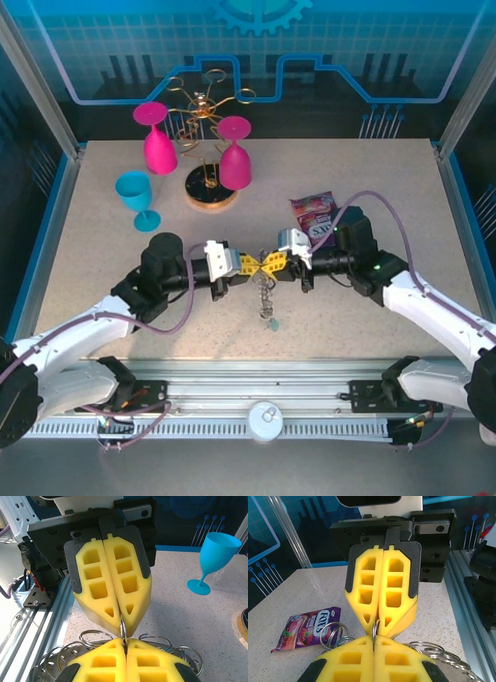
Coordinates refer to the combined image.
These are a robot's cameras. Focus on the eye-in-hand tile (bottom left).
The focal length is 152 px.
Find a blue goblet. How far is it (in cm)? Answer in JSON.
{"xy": [214, 558], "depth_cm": 38.1}
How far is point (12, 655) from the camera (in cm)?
30.1
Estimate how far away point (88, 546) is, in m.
0.102
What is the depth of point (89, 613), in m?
0.096
